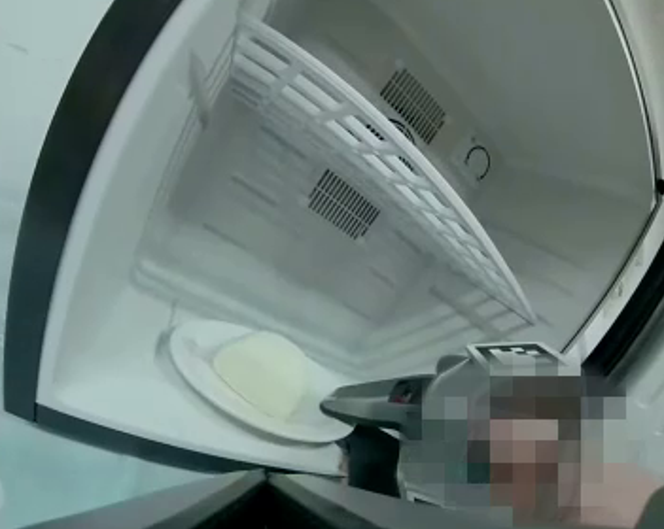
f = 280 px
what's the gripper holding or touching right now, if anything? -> The gripper is at the edge of a white plate with a pale rounded item on it.
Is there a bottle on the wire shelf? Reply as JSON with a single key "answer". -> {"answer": "no"}
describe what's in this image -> A gripper reaches into a mostly empty white fridge or freezer compartment with a slatted shelf and vents, next to a white plate holding a pale rounded item.
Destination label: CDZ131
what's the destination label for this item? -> It's CDZ131
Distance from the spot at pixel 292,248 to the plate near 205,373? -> 18.3 centimeters.
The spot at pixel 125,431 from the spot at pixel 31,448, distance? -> 7.3 centimeters.
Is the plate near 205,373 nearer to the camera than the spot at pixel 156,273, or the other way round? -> The plate near 205,373.
